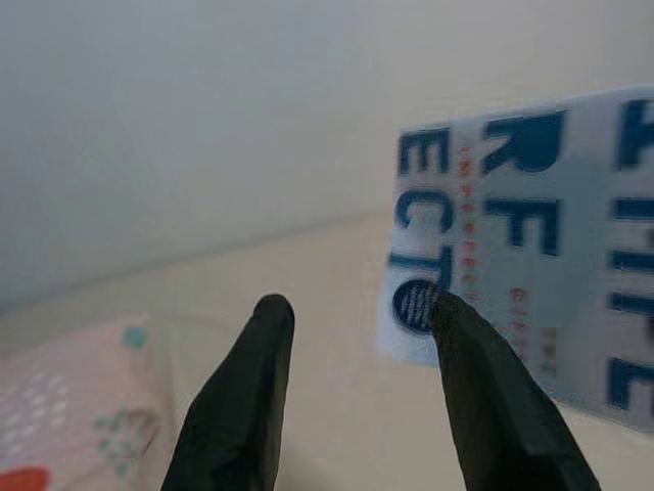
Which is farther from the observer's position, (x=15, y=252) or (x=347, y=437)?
(x=15, y=252)

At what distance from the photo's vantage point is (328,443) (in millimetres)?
522

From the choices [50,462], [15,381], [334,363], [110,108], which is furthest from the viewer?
[110,108]

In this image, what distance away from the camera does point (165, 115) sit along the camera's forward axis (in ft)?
2.69

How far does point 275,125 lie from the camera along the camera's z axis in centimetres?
88.1

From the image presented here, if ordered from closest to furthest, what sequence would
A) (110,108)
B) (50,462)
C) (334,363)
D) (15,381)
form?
(50,462) → (15,381) → (334,363) → (110,108)

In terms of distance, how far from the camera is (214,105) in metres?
0.84

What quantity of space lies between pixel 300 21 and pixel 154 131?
0.36 metres

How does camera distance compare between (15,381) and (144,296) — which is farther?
(144,296)

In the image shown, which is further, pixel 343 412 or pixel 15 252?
pixel 15 252

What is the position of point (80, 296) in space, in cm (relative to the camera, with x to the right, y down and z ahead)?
(-52.8, 10.7, 87.1)

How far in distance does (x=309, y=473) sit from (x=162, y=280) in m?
0.54

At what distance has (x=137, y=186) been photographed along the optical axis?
85.1cm

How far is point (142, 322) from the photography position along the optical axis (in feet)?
2.10

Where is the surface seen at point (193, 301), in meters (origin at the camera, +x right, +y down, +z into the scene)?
(-0.265, 0.108, 0.804)

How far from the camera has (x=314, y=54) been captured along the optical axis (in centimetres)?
84.8

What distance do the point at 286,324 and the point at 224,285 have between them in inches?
30.21

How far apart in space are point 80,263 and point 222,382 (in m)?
0.95

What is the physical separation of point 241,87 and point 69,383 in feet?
1.99

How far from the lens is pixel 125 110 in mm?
802

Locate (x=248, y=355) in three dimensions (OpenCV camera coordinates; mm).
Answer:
(-15, 20, 77)

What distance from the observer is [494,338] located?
83mm

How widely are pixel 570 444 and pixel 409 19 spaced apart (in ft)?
3.14
